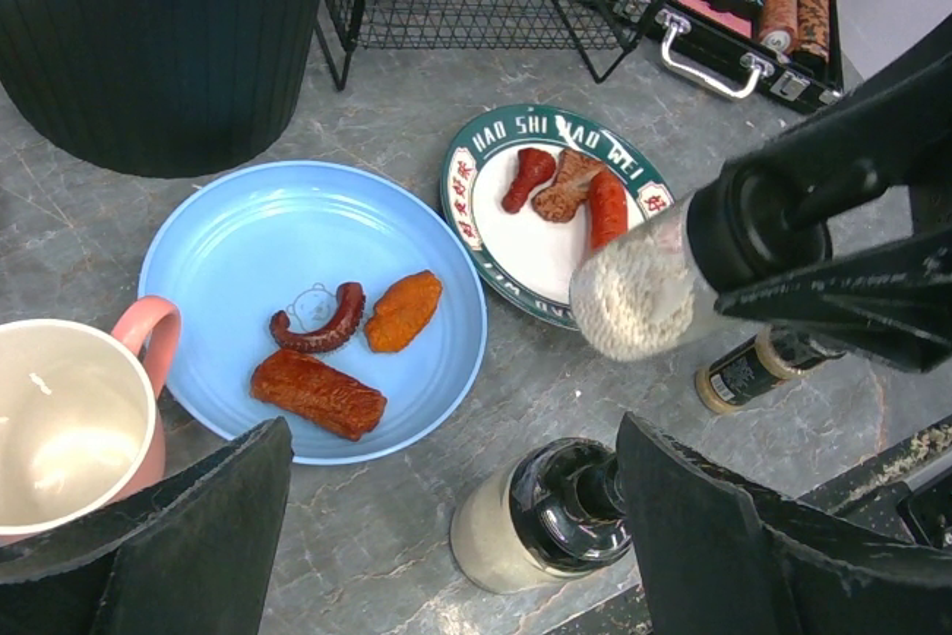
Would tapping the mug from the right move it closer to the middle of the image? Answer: no
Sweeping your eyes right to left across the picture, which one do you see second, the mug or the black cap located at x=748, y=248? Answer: the mug
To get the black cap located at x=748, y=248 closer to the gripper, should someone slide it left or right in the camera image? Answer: left
